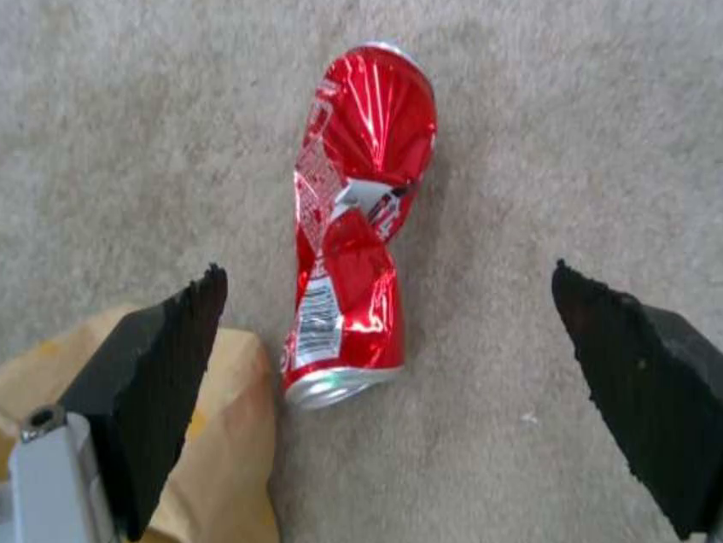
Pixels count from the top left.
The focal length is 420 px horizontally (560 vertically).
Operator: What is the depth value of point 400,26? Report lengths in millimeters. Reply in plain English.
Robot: It's roughly 243 millimetres from the lens.
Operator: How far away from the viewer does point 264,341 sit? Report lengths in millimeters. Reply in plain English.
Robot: I'd say 238 millimetres.
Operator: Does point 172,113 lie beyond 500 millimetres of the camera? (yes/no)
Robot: No
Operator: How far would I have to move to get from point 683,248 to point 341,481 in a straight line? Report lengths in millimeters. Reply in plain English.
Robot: I'd say 174 millimetres.
